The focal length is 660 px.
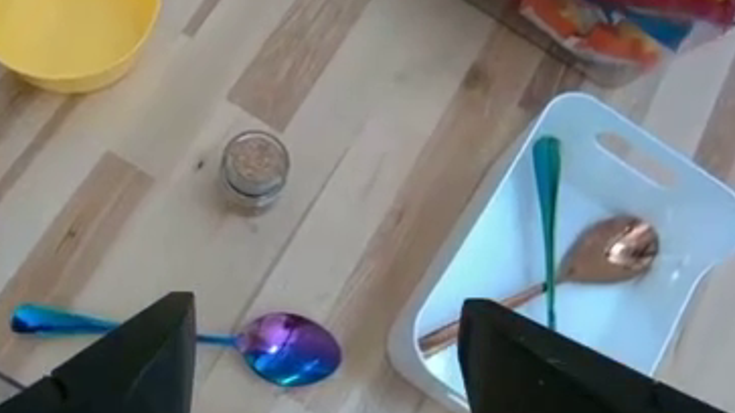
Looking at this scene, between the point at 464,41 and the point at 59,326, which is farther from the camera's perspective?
the point at 464,41

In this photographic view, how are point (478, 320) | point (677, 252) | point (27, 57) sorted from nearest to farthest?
point (478, 320), point (27, 57), point (677, 252)

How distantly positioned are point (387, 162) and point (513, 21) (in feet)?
0.495

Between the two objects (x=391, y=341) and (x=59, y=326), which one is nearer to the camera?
(x=59, y=326)

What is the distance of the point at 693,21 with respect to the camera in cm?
44.4

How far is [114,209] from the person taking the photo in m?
0.401

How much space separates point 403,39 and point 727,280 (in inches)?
11.21

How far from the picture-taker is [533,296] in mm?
446

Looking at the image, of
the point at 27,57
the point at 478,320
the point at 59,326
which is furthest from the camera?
the point at 27,57

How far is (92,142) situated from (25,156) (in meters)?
0.043

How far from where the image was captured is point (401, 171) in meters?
0.461

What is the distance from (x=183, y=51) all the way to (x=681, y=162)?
12.77 inches

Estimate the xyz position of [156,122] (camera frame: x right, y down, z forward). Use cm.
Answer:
(-14.0, -5.6, 42.4)

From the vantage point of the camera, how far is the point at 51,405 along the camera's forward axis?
63mm

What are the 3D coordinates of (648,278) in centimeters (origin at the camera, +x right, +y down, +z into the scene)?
(18.3, 4.7, 46.4)

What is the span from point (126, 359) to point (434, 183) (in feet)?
1.305

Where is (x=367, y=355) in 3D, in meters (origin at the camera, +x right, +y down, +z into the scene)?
(-0.001, 0.094, 0.420)

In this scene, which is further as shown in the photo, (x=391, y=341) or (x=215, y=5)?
(x=215, y=5)

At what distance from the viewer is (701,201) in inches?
17.10

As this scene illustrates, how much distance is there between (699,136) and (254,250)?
1.140 feet

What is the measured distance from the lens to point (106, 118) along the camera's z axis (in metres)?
0.416

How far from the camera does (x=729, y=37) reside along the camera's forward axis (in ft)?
1.863

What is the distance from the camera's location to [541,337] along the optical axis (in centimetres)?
9.3
